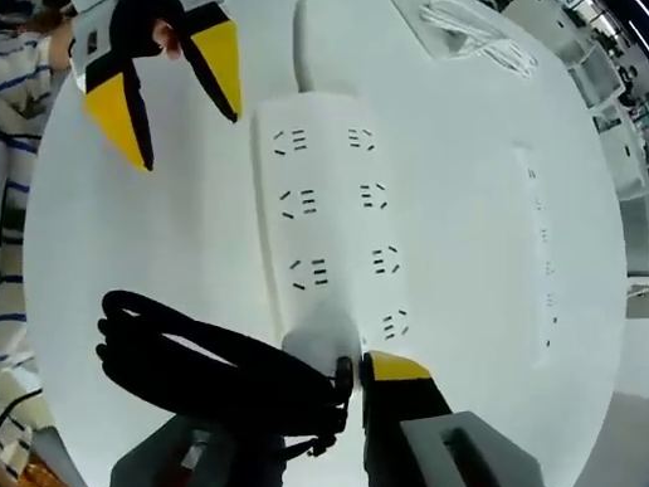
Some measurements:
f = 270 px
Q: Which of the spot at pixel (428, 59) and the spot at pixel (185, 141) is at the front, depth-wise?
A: spot at pixel (185, 141)
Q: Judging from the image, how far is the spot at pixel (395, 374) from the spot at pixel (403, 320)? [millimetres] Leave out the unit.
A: 90
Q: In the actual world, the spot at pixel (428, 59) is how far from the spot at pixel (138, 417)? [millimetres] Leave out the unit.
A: 478
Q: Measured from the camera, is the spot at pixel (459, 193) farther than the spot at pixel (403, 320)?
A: Yes.
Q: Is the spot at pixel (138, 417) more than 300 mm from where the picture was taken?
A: No.
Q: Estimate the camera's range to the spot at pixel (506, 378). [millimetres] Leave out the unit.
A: 219
